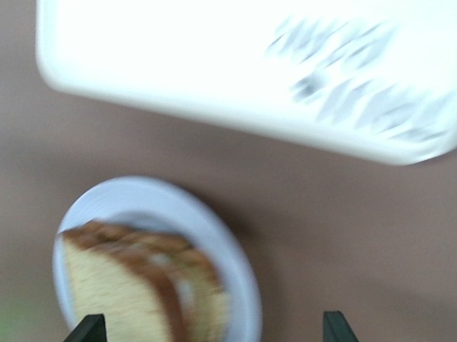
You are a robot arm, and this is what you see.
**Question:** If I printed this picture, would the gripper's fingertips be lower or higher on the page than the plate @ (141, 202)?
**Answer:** lower

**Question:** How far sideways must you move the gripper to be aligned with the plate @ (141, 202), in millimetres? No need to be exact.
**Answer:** 73 mm to the left

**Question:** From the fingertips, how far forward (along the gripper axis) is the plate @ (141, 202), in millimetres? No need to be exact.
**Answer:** approximately 161 mm

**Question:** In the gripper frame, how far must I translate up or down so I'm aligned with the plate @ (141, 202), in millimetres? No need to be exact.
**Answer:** 26 mm up

